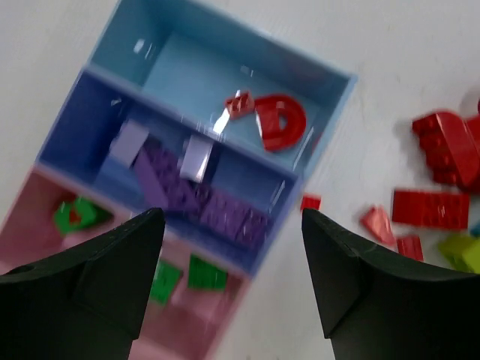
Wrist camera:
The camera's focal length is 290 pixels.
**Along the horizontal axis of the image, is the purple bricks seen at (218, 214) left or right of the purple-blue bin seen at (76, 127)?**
Right

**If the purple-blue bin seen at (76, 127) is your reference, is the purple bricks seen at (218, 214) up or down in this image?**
Down

